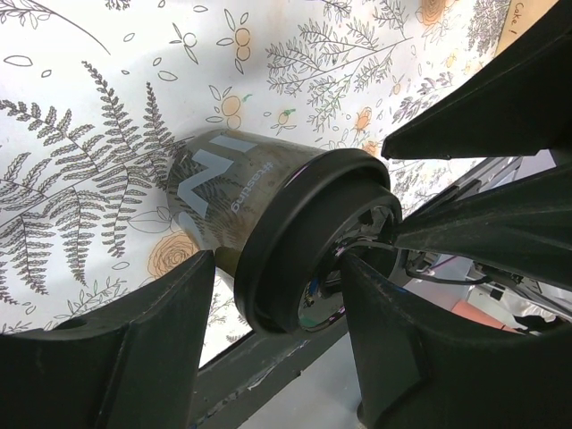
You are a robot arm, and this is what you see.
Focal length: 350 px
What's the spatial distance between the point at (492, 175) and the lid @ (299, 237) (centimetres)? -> Approx. 60.9 centimetres
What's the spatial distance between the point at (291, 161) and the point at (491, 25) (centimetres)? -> Approx. 37.5 centimetres
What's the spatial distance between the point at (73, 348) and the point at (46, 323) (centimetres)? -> Approx. 16.7 centimetres
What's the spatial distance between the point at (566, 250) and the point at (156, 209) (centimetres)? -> Approx. 19.1 centimetres
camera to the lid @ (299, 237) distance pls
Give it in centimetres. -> Approx. 12.0 centimetres
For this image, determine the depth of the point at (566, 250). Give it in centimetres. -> Approx. 13.2 centimetres
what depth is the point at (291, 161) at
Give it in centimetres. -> Approx. 13.4 centimetres
